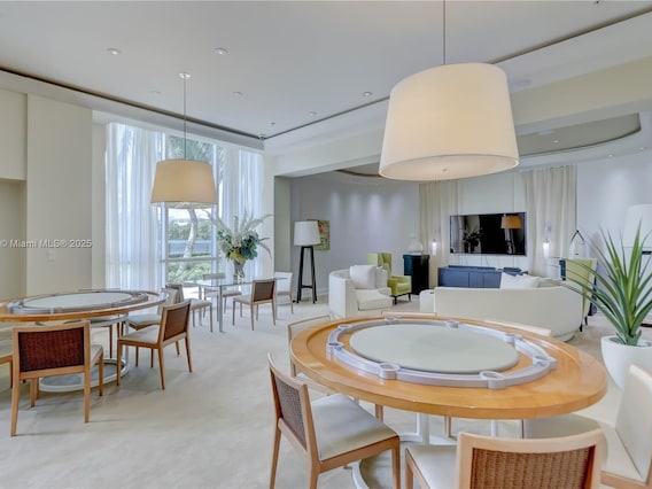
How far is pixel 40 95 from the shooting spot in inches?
151

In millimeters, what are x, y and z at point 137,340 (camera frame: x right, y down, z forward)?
(-1647, 835, 3112)

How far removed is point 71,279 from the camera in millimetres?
4157

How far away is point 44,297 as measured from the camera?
3261 millimetres

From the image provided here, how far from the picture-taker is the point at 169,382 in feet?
10.5

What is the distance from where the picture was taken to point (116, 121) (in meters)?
4.76

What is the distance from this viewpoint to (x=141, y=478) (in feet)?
6.30

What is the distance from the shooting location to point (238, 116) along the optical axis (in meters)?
5.08

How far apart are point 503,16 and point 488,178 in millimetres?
5884

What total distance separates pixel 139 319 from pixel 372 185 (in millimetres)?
7049

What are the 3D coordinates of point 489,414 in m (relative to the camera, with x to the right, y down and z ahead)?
(0.50, 0.53, 1.14)

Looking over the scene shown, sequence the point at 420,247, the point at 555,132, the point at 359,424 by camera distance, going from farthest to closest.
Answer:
the point at 420,247
the point at 555,132
the point at 359,424

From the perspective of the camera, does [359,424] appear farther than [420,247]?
No

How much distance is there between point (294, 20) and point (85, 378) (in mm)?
3031

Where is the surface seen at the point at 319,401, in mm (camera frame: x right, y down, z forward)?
(-34, 792, 1842)

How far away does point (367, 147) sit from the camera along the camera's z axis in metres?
5.43

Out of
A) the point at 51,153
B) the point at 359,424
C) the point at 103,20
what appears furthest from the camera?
the point at 51,153

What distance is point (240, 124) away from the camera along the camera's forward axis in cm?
546

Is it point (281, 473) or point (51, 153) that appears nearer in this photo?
point (281, 473)

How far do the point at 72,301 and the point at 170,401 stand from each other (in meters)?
1.24

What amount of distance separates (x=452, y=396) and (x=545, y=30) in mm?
3175

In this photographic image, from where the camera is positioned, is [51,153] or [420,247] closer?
[51,153]

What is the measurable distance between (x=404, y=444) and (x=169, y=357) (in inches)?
109
